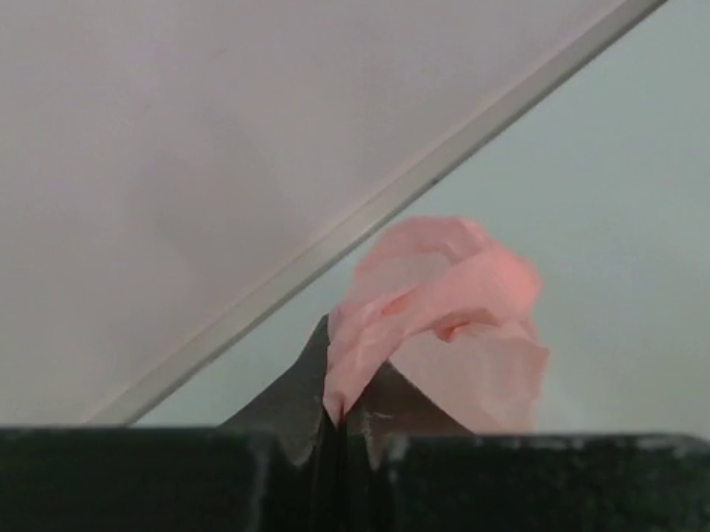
**Question:** Is the surface at 634,147 out past 10 in from the camera? Format: JSON
**Answer:** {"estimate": true}

**Question:** which one is more distant the surface at 184,195 or the surface at 289,325
Format: JSON
**Answer:** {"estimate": "surface at 289,325"}

**Question:** Tell me the distance between the camera and the surface at 582,195. [inches] Format: JSON
**Answer:** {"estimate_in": 20.0}

**Question:** distance from camera to the surface at 411,186? [inches] Format: JSON
**Answer:** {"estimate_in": 21.3}

**Question:** Estimate depth: the surface at 547,14. [inches] Format: JSON
**Answer:** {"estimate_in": 21.0}

